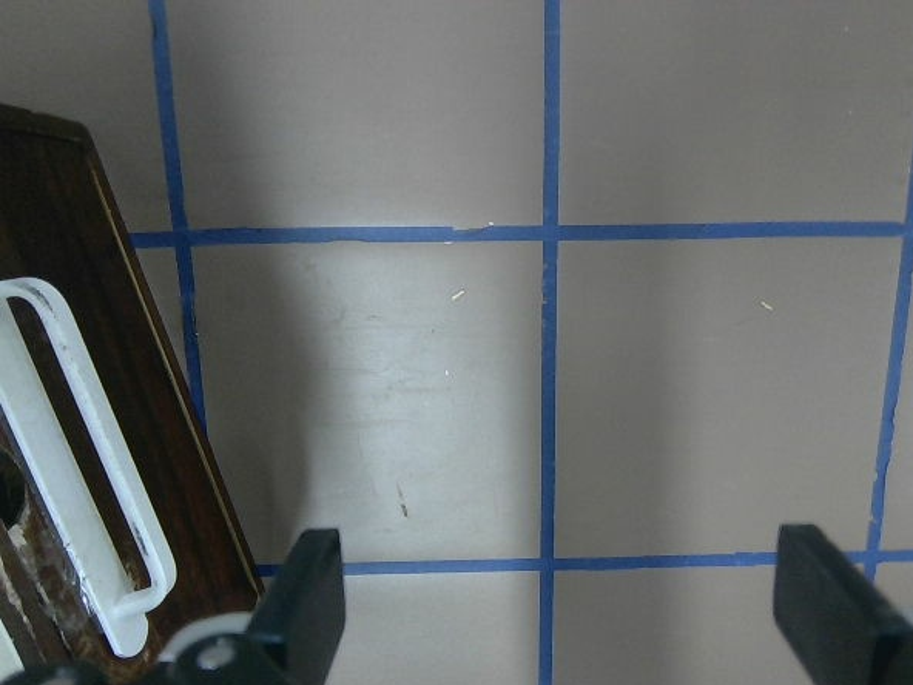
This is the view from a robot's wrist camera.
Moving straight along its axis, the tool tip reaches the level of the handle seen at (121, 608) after 0.159 m.
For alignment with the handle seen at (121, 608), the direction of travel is left.
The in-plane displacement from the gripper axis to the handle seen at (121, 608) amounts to 0.198 m to the left and 0.112 m down.
